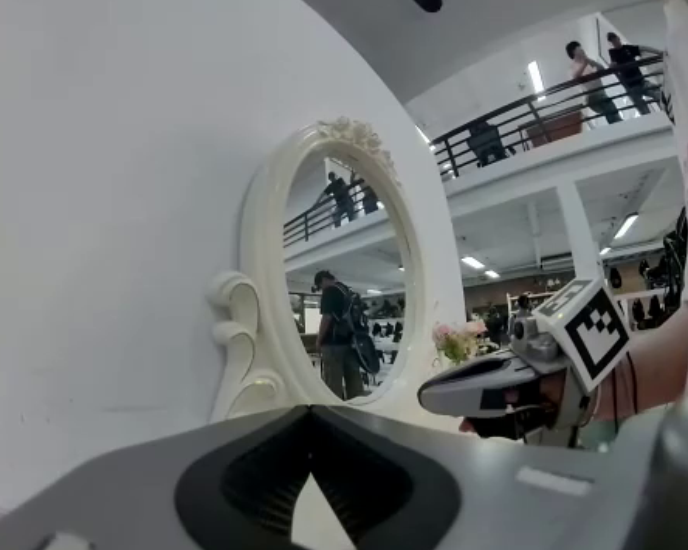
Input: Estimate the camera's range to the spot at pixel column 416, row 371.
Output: 56.8 centimeters
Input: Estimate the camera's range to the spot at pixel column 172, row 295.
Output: 25.2 centimeters
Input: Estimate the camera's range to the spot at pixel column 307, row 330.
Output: 38.5 centimeters
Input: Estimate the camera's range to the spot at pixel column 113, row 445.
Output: 15.1 centimeters
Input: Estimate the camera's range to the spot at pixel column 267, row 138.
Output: 41.9 centimeters
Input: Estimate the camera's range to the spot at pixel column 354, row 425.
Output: 8.1 centimeters
